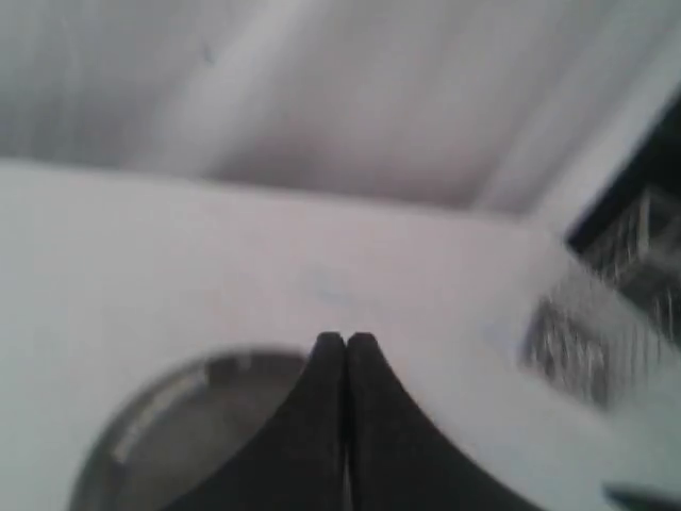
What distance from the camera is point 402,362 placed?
0.504m

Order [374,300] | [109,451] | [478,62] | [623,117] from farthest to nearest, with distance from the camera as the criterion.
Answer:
1. [623,117]
2. [478,62]
3. [374,300]
4. [109,451]

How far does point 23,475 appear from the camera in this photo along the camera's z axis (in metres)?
0.310

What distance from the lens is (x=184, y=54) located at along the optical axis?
58.7 cm

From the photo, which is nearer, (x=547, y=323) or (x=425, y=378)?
(x=425, y=378)

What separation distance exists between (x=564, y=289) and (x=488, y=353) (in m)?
0.255

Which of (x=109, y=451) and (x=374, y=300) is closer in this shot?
(x=109, y=451)

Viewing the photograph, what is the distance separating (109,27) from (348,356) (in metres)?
0.559

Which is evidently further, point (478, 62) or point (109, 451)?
point (478, 62)

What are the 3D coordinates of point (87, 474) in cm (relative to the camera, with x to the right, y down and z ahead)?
(-15.4, 14.8, 32.4)

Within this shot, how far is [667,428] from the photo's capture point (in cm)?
56.8

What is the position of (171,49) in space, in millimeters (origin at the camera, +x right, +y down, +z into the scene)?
(-184, -200, 580)

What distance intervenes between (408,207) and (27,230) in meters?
0.520

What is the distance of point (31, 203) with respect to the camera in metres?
0.532

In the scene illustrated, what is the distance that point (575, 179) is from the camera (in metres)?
0.950

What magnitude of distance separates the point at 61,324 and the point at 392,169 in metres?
0.504

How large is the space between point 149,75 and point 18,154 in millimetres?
171

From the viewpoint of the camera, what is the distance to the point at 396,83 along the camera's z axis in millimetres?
699

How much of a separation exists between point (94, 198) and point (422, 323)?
384 mm

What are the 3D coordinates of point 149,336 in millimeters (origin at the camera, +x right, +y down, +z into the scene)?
(-157, 87, 435)

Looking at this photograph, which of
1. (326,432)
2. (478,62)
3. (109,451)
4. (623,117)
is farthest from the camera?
(623,117)

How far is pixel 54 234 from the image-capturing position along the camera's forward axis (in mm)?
505

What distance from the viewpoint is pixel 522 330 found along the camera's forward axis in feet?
2.062
